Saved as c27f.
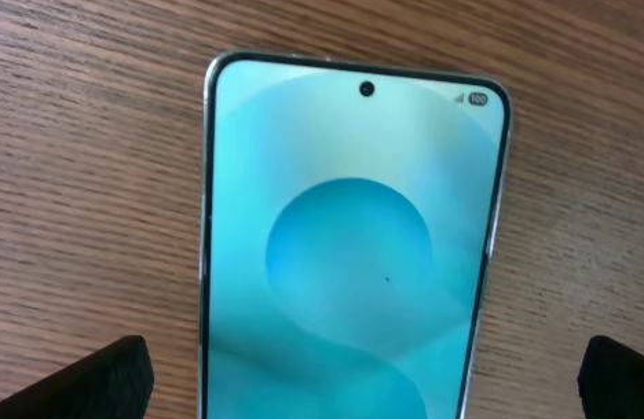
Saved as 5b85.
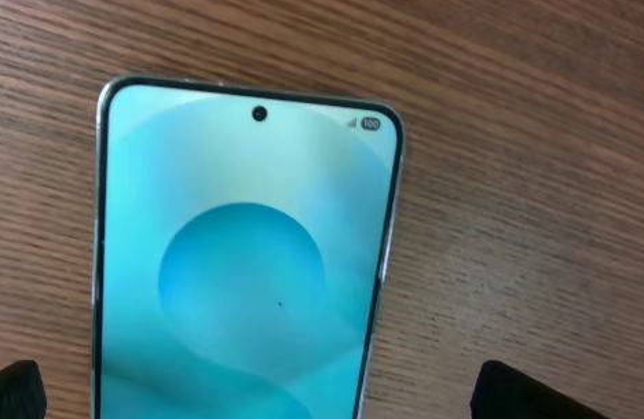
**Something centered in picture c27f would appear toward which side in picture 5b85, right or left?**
Left.

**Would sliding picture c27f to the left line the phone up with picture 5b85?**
Yes.

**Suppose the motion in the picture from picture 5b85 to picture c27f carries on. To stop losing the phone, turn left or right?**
Right.

